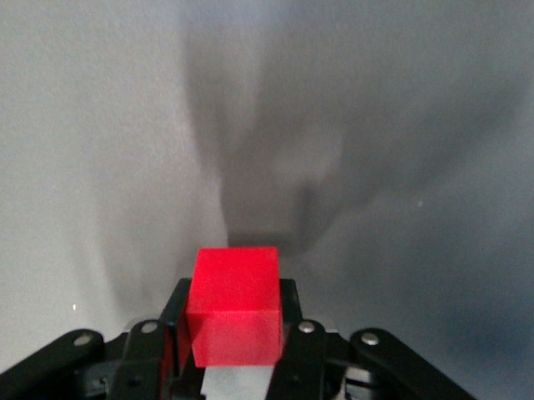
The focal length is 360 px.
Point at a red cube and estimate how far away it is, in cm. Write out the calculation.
Location: (234, 320)
Endpoints: (232, 249), (235, 365)
Apparent size = √((235 - 232)² + (365 - 249)²) = 116 px
Physical size ≈ 4.4 cm
Depth = focal length · physical size / apparent size = 360 · 4.4 / 116 = 13.7 cm
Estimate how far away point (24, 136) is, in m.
0.168
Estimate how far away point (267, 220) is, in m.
0.175
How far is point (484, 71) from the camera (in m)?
0.136
